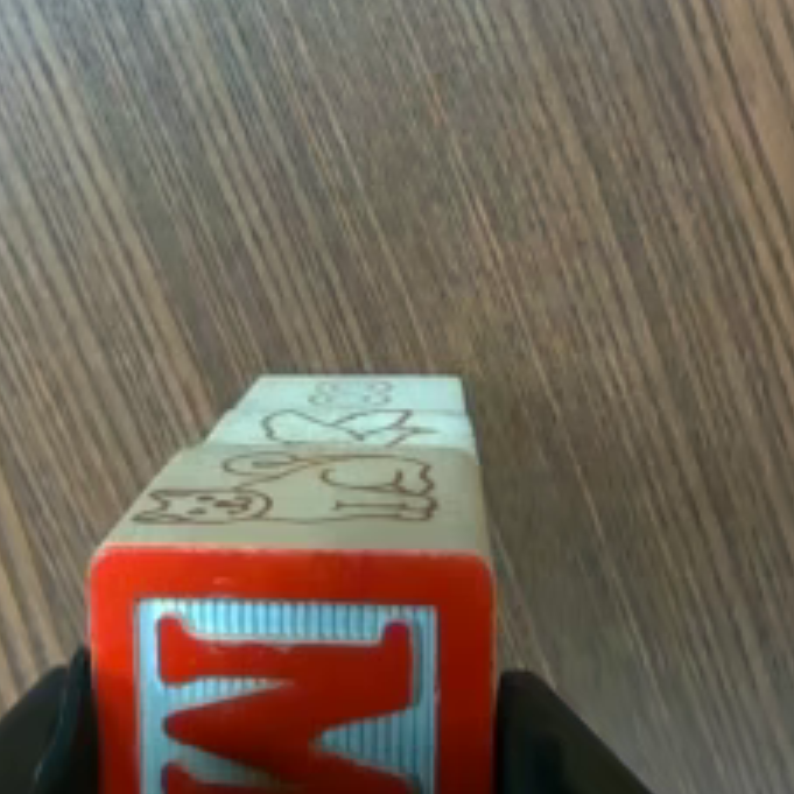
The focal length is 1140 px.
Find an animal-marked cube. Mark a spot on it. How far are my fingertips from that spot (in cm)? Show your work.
Where the fingertips would meet: at (295, 725), depth ≈ 9.5 cm
Animal-marked cube: at (288, 571), depth ≈ 8.5 cm
Ahead = object depth − fingertip depth = 8.5 − 9.5 = -1.0 cm
Right of the fingertips ≈ 0.0 cm
Down from the fingertips ≈ -1.5 cm
Distance = √(ahead² + right² + down²) = √((-1.0)² + 0.0² + (-1.5)²) = 1.8 cm
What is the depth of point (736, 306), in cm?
16.7
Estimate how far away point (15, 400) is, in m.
0.181
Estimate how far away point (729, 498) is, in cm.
17.0
